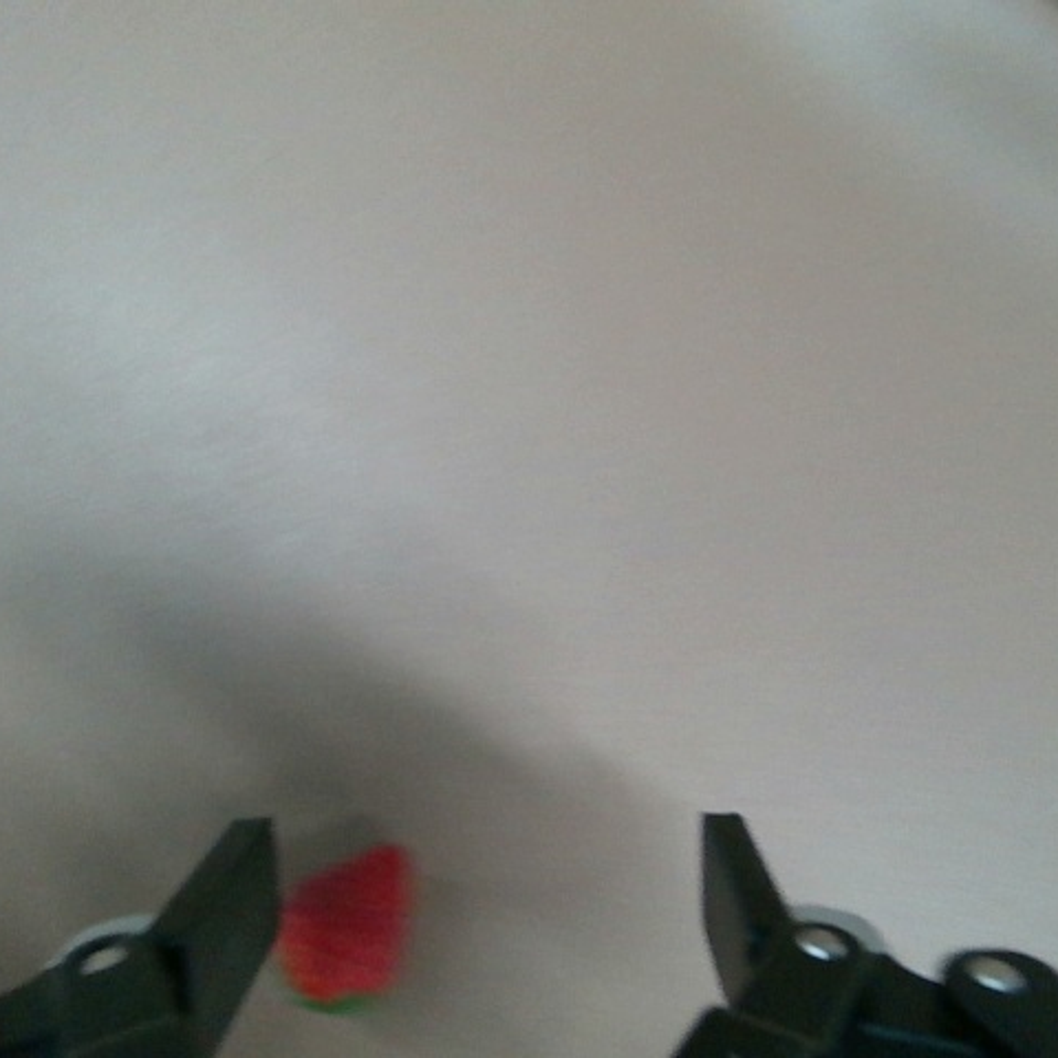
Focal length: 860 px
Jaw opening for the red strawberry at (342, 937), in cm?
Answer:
3.3
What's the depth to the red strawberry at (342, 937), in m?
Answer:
0.203
